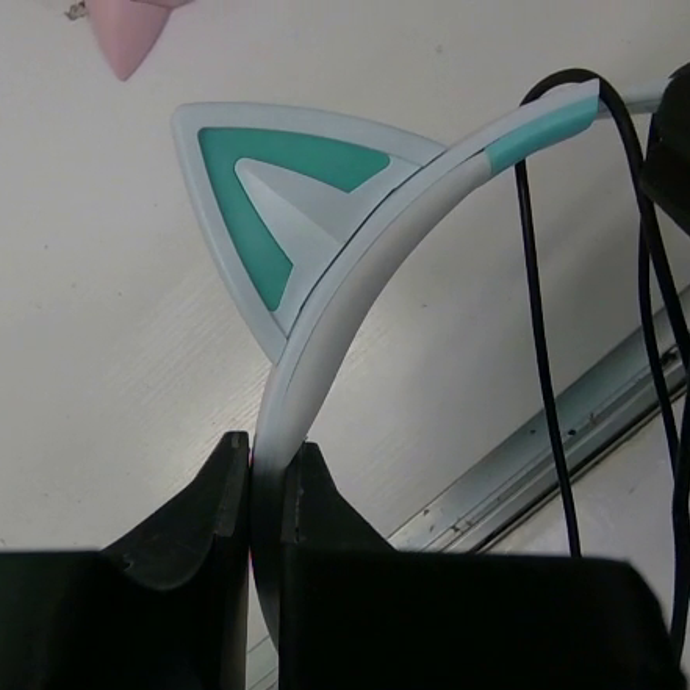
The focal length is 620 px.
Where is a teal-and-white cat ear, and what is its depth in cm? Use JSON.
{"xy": [287, 180], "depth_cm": 11.7}
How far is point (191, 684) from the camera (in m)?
0.060
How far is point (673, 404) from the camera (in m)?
0.346
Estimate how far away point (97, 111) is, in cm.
40.1
